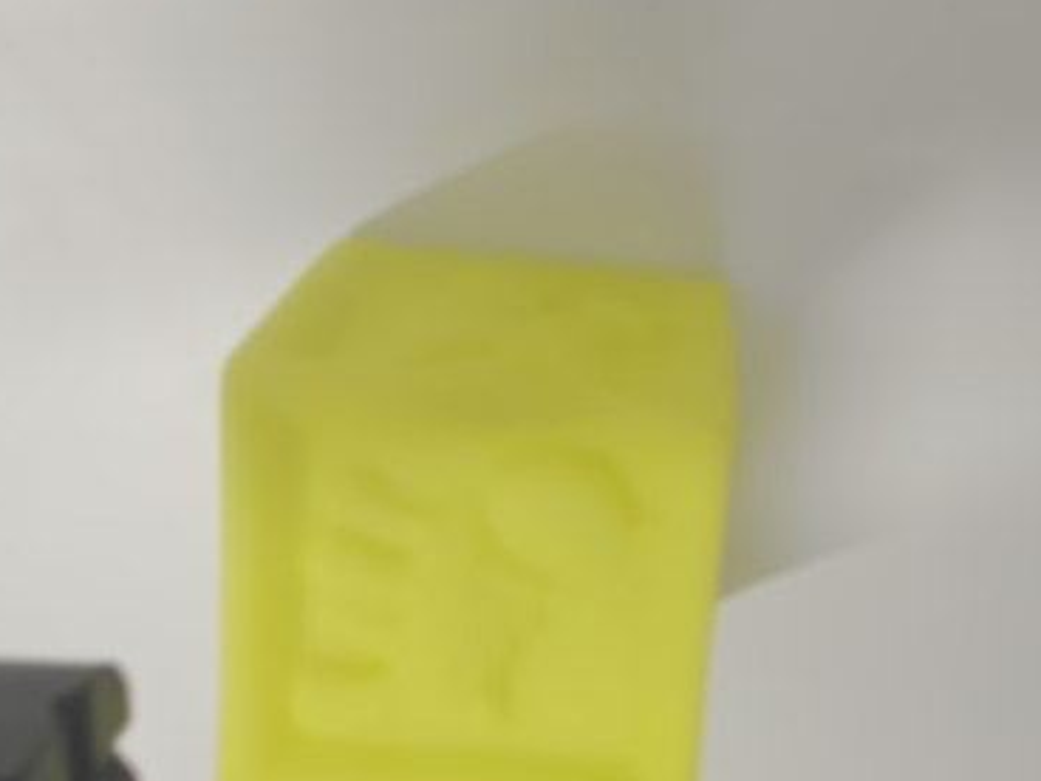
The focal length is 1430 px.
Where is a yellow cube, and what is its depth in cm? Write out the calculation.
Pixel: (479, 448)
Edges: (224, 521), (720, 556)
Apparent span = √((720 - 224)² + (556 - 521)²) = 497 px
Real span ≈ 5.5 cm
Depth = focal length · real span / apparent span = 1430 · 5.5 / 497 = 15.8 cm
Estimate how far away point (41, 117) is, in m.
0.193
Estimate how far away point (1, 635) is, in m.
0.214
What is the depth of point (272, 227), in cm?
19.7
